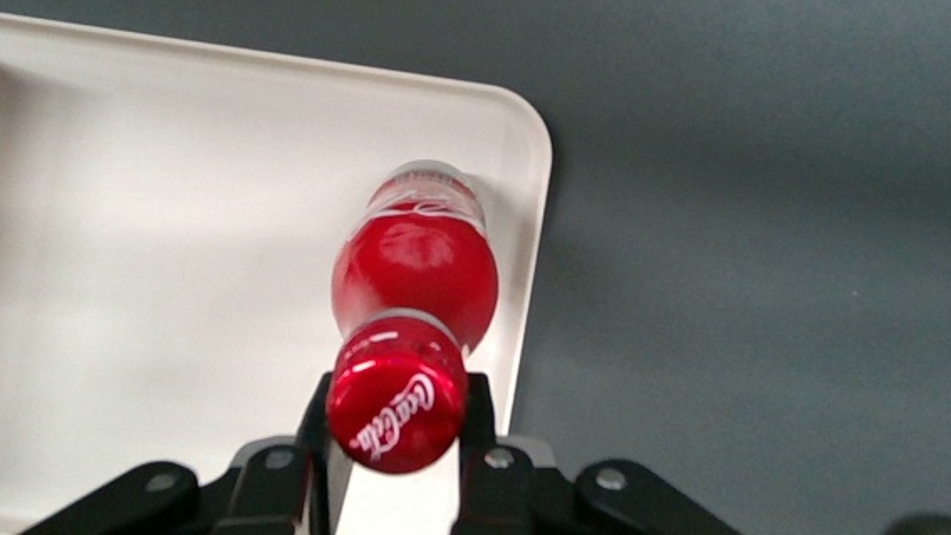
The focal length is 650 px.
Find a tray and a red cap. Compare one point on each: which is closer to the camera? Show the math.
Tray: pixel (163, 195), depth ≈ 33.6 cm
Red cap: pixel (398, 391), depth ≈ 12.2 cm
Compare the depths: 12.2 < 33.6
Answer: red cap
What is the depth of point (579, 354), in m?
0.328
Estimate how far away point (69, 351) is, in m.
0.338
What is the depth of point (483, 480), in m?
0.103
